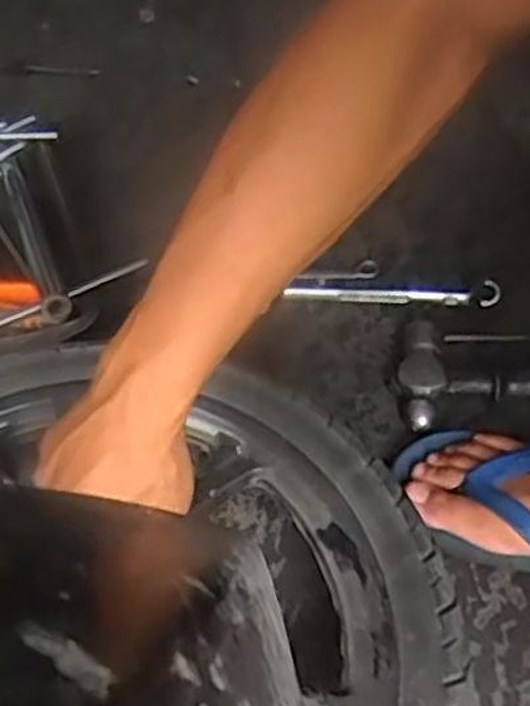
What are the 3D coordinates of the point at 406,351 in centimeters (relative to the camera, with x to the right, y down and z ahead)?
(11.8, -0.2, 70.9)

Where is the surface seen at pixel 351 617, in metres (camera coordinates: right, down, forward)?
(0.051, 0.163, 0.514)

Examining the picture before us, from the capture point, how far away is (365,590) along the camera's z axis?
20.46 inches

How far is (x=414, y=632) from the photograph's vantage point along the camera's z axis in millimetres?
495

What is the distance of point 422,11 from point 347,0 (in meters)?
0.032

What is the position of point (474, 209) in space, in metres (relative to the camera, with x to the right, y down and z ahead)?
(0.211, -0.147, 0.856)

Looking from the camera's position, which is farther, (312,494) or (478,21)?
(312,494)

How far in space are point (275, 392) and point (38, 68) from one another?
649 mm

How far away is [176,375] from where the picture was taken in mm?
402

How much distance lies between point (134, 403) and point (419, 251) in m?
0.489

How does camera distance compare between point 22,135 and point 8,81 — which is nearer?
point 22,135

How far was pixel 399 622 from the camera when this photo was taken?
0.500 m

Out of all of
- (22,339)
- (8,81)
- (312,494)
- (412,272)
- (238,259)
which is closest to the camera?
(238,259)

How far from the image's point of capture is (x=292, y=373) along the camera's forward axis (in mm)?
727

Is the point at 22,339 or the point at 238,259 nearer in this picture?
the point at 238,259

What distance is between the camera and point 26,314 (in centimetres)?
68.5

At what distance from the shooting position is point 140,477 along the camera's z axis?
1.349 feet

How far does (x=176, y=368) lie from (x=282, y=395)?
20.7 cm

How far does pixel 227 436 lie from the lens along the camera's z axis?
23.25 inches

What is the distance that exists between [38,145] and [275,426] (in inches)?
17.85

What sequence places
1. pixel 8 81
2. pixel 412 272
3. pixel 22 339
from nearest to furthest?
pixel 22 339
pixel 412 272
pixel 8 81

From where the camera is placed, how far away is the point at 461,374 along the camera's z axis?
0.688 m

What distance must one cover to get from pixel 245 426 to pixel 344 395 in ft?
0.497
